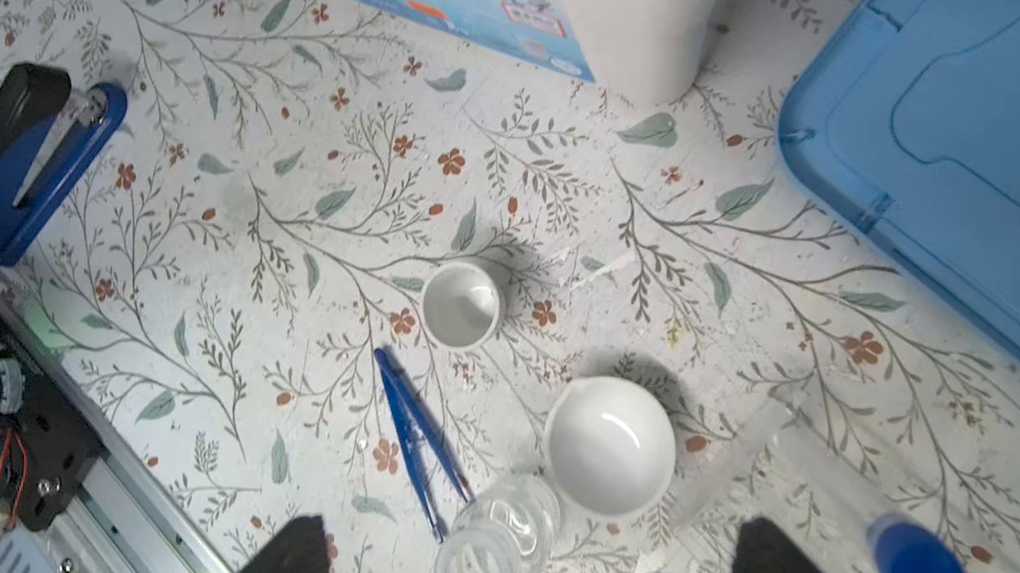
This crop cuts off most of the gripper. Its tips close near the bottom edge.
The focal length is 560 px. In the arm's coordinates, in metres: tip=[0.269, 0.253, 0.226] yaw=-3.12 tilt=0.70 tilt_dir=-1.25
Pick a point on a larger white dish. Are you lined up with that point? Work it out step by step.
Larger white dish: pixel (610, 444)
Spot straight below the gripper: (620, 415)
Gap right in the picture ≈ -0.005 m
Gap up in the picture ≈ -0.015 m
Picture right, in the arm's axes = (cos(yaw), sin(yaw)) = (cos(-3.12), sin(-3.12)) = (-1.000, -0.022)
Picture up, in the arm's axes = (-sin(yaw), cos(yaw)) = (0.022, -1.000)
Move = gap right × picture right + gap up × picture up = -0.005 × (-1.000, -0.022) + (-0.015) × (0.022, -1.000) = (0.005, 0.015) m
Goal = tip + move = (0.269, 0.253) + (0.005, 0.015) = (0.274, 0.268) m
Distance to move = √(0.005² + 0.015²) = 0.016 m
Lined up (within 0.02 m)? 0.016 < 0.02, so yes
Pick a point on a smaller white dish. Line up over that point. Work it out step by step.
Smaller white dish: pixel (462, 303)
Spot straight below the gripper: (620, 415)
Gap right in the picture ≈ -0.090 m
Gap up in the picture ≈ 0.056 m
Picture right, in the arm's axes = (cos(yaw), sin(yaw)) = (cos(-3.12), sin(-3.12)) = (-1.000, -0.022)
Picture up, in the arm's axes = (-sin(yaw), cos(yaw)) = (0.022, -1.000)
Move = gap right × picture right + gap up × picture up = -0.090 × (-1.000, -0.022) + 0.056 × (0.022, -1.000) = (0.091, -0.054) m
Goal = tip + move = (0.269, 0.253) + (0.091, -0.054) = (0.360, 0.199) m
Distance to move = √(0.091² + (-0.054)²) = 0.106 m
Already lined up (within 0.02 m)? 0.106 ≥ 0.02, so no
